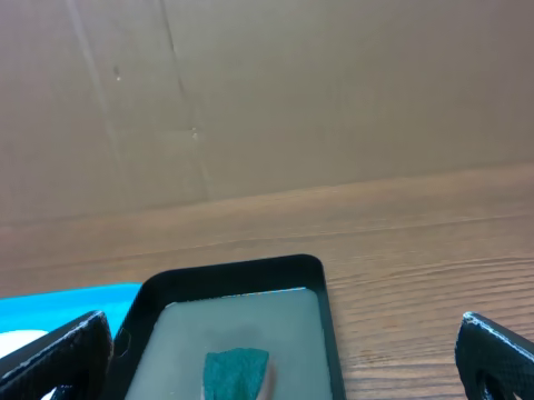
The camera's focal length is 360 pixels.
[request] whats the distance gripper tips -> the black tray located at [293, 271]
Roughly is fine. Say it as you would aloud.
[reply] twenty-nine centimetres
